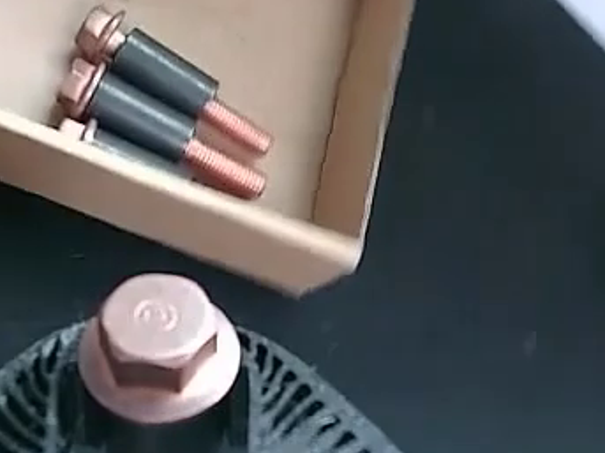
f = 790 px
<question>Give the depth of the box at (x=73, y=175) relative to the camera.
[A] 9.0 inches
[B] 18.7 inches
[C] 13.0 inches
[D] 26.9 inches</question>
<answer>[A] 9.0 inches</answer>
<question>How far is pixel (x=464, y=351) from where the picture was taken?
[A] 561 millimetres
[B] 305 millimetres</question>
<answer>[B] 305 millimetres</answer>
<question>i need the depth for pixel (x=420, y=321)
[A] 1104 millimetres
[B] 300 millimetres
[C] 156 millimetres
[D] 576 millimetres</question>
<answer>[B] 300 millimetres</answer>
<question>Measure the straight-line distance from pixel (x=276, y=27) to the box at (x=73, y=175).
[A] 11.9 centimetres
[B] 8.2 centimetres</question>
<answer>[A] 11.9 centimetres</answer>
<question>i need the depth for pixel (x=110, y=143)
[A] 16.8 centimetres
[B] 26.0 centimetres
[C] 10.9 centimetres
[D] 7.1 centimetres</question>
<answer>[B] 26.0 centimetres</answer>
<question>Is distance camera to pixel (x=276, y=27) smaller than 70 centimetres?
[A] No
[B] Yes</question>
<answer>[B] Yes</answer>
